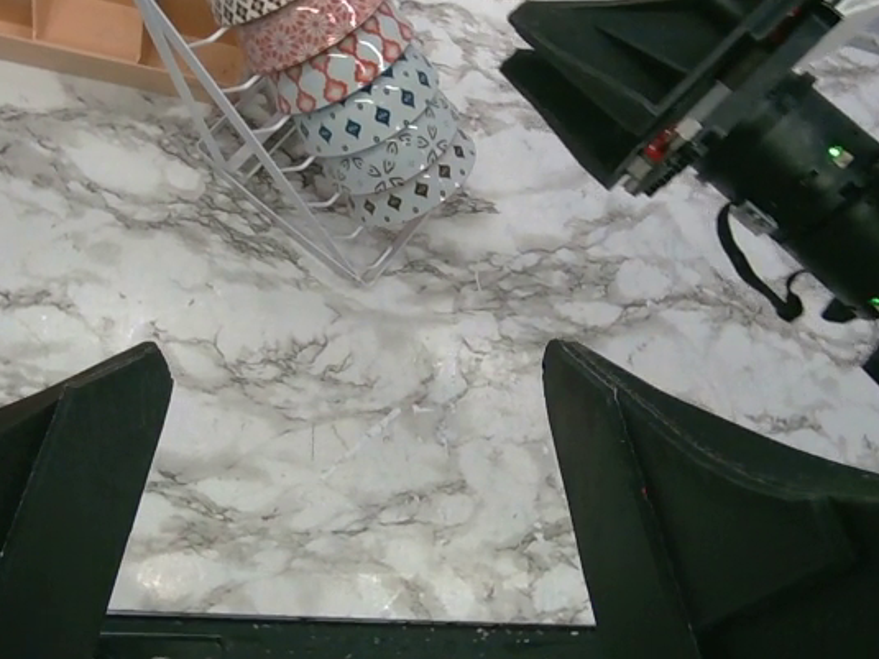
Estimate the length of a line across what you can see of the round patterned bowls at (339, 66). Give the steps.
True span ≈ 10.2 cm
Opposite edges: (278, 104), (407, 25)
Apparent span = √((407 − 278)² + (104 − 25)²) = 151 px
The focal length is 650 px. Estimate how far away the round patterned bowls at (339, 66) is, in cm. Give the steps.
Distance = focal length × true span / apparent span = 650 × 10.2 / 151 = 43.9 cm
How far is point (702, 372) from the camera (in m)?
0.673
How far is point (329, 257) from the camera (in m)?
0.571
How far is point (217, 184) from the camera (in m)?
0.570
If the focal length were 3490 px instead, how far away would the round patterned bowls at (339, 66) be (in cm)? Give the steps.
Distance = focal length × true span / apparent span = 3490 × 10.2 / 151 = 235.7 cm
